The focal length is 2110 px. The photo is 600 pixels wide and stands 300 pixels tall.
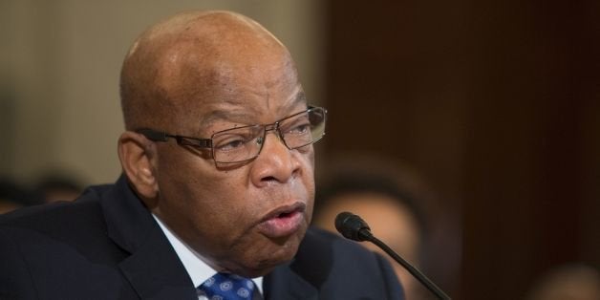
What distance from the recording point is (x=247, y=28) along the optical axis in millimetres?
4133

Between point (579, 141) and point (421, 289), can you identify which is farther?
point (579, 141)

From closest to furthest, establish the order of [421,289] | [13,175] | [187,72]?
[187,72] < [421,289] < [13,175]

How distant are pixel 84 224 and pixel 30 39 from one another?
529 centimetres

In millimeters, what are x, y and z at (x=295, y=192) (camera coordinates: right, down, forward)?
(-8, 81, 4016)

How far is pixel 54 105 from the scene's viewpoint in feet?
31.1

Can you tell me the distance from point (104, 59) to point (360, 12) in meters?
1.25

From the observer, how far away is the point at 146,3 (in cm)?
954

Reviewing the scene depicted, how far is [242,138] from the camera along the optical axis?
13.1 ft

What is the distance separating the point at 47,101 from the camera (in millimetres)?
9477

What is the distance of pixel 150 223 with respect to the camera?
4.32 metres

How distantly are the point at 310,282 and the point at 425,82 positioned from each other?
5.22 m

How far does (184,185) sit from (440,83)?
5735mm

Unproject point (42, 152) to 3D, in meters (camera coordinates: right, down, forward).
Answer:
(-1.17, 0.01, 9.55)

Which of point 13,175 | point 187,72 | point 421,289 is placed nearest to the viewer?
point 187,72

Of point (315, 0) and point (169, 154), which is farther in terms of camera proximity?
point (315, 0)

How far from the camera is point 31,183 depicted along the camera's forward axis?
28.8 ft

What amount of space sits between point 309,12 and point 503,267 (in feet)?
4.90

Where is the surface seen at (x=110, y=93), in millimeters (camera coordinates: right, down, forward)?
(-850, -255, 9461)

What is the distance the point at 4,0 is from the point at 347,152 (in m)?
1.71

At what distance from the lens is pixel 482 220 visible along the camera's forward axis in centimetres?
984

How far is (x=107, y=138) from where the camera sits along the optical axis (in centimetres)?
954

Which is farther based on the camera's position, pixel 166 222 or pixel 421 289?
pixel 421 289
